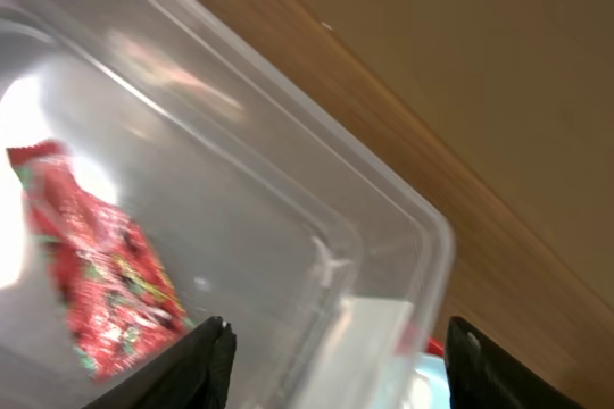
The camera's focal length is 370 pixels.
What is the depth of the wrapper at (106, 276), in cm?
22.0
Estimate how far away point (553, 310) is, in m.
0.395
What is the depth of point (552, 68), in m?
0.328
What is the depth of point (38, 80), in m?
0.224
